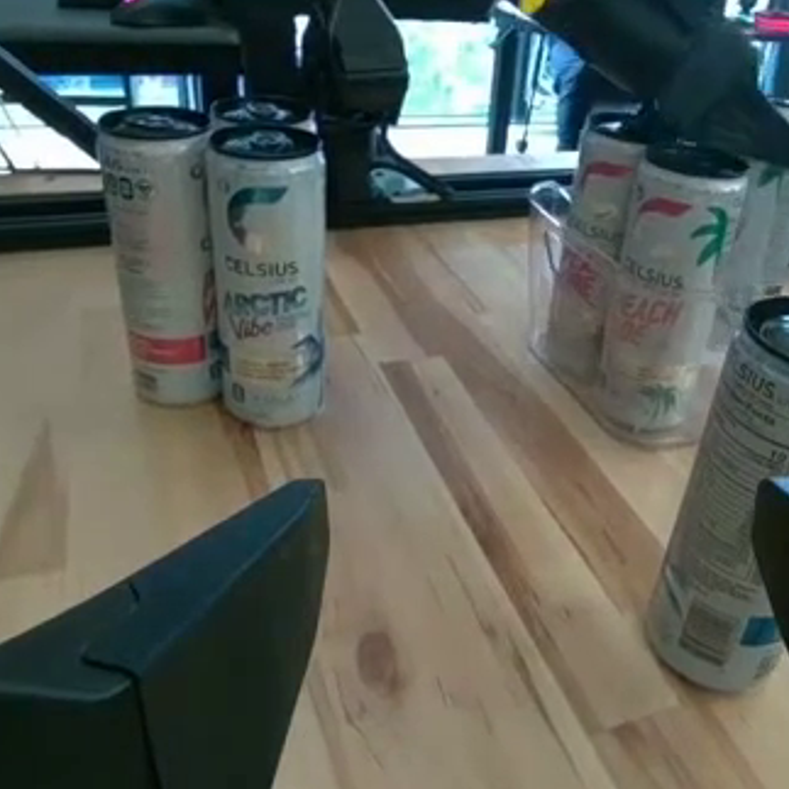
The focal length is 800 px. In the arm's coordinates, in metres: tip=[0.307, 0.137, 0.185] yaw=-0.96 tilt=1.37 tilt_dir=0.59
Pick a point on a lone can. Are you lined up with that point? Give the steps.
Lone can: pixel (756, 443)
Spot straight below the gripper: below the image
Error right in the image: about 0.087 m
Error up in the image: about 0.128 m
Image right, in the arm's axes = (cos(yaw), sin(yaw)) = (cos(-0.96), sin(-0.96)) = (0.574, -0.819)
Image up, in the arm's axes = (-sin(yaw), cos(yaw)) = (0.819, 0.574)
Move = error right * image right + error up * image up = 0.087 * (0.574, -0.819) + 0.128 * (0.819, 0.574) = (0.155, 0.002) m
New position = tip + move = (0.307, 0.137) + (0.155, 0.002) = (0.462, 0.139) m
Distance to move = sqrt(0.155^2 + 0.002^2) = 0.155 m
Lined up (within 0.02 m)? 0.155 >= 0.02, so no
